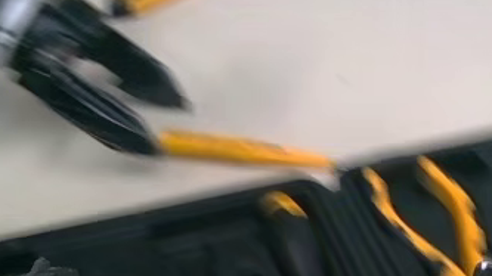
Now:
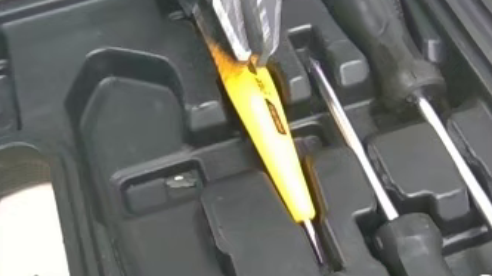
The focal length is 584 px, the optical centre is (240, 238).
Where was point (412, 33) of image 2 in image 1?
[329, 275]
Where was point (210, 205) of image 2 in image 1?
out of view
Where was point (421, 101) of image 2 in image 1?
out of view
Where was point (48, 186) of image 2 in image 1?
out of view
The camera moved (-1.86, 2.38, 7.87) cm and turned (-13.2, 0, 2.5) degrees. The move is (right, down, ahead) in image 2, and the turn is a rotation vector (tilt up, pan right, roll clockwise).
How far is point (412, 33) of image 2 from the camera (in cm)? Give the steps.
In image 1: (329, 275)
Lens distortion: small
Corrected for the turn = (329, 275) rotated by (13.2, 0, -2.5) degrees = (329, 136)
Parallax in y = 136 - 33 = 103 px
Pixels from centre = 136 - 238 = -102 px
Depth = (focal length * move down - pixels from centre * move ahead) / parallax = (584 * 2.38 - (-102) * 7.87) / 103 = (1389.92 - (-802.74)) / 103 = 2192.66 / 103 = 21.3 cm
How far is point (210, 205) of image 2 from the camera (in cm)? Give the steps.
In image 1: out of view, so can't triangulate
Depth by eye: about 17.8 cm
